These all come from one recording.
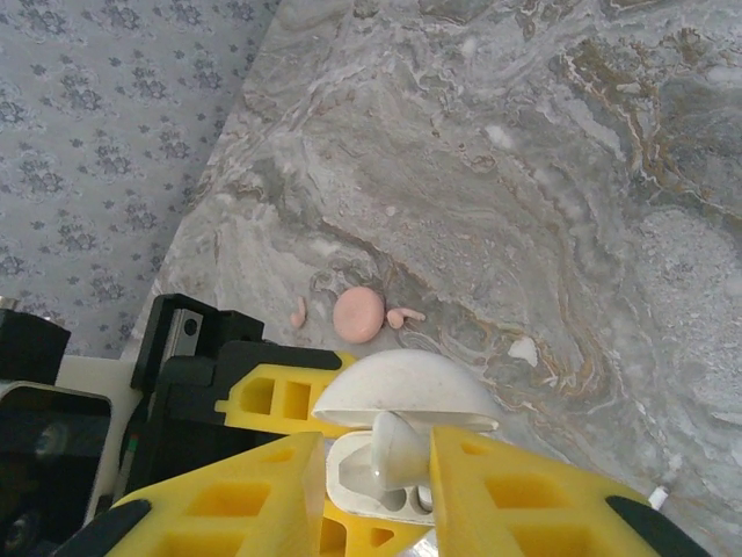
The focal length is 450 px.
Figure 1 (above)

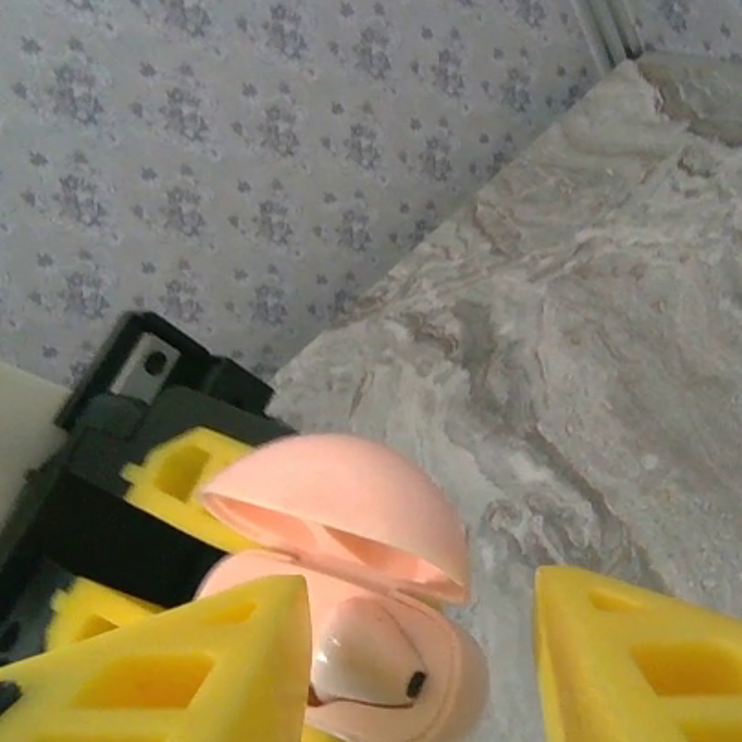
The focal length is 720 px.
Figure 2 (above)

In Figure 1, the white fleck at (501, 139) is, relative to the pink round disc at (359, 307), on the right.
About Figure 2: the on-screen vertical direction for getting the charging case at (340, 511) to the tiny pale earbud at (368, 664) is down
